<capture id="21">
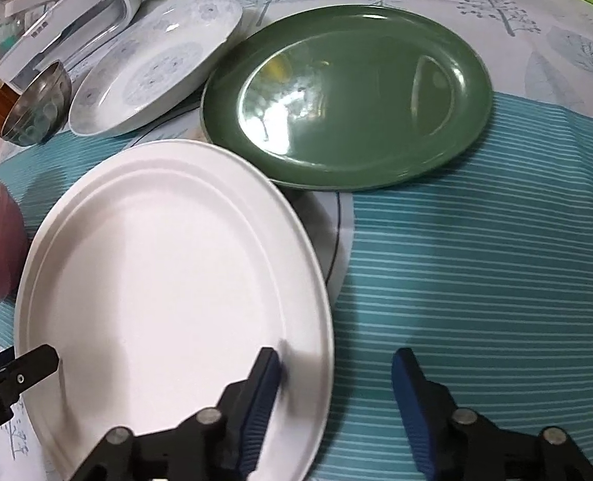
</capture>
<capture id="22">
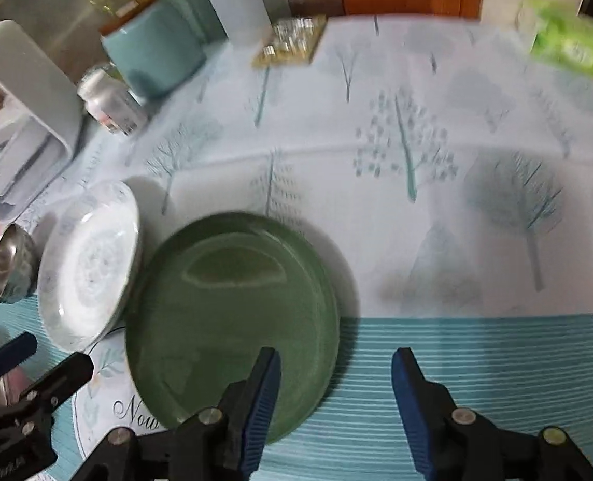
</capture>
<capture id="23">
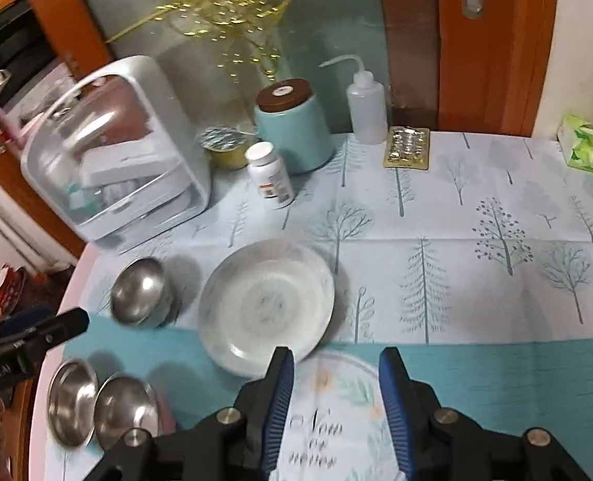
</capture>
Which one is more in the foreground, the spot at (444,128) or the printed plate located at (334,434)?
The printed plate located at (334,434)
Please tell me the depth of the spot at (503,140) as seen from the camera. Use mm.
About 464 mm
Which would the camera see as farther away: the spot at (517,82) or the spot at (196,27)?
The spot at (196,27)
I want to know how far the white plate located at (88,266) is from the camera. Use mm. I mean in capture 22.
About 298 mm
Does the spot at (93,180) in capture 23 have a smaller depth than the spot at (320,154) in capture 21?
No
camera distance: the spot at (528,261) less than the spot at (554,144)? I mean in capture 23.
Yes
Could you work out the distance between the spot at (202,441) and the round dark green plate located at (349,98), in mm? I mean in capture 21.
About 185 mm
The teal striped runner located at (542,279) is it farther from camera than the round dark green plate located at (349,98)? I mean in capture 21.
No
